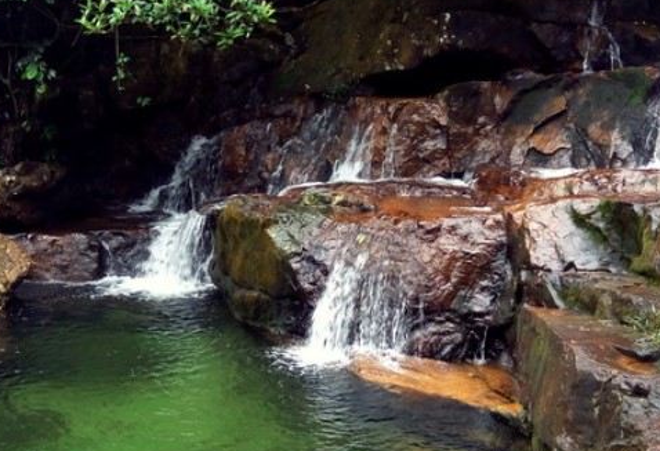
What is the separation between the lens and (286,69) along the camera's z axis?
1457 centimetres

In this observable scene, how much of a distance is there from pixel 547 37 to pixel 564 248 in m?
5.91

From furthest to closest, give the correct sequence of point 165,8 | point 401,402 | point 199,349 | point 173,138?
point 173,138 → point 165,8 → point 199,349 → point 401,402

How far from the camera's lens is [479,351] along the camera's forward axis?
9.43m

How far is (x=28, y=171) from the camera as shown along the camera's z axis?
13868mm

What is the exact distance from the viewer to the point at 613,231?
8737 mm

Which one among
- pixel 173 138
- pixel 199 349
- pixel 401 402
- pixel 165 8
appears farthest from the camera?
pixel 173 138

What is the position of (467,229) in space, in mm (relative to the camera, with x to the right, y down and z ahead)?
(1261, 46, 9670)

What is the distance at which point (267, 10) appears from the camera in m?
12.5

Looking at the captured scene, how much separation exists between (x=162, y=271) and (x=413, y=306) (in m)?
4.32

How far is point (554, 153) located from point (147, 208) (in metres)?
5.84

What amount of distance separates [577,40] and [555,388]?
857cm

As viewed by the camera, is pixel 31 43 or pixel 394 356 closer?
pixel 394 356

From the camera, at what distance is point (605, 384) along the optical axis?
598cm

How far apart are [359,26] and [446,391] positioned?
6967 millimetres

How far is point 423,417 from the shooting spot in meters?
7.88

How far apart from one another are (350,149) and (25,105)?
4726mm

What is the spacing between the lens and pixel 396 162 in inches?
511

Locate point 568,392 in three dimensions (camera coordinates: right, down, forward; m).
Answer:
(1.45, 1.02, 6.33)

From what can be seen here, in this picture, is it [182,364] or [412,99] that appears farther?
[412,99]

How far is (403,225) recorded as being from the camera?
9927 mm

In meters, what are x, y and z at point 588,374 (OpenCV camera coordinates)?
(1.53, 0.88, 6.16)

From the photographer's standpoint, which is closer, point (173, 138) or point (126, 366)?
point (126, 366)
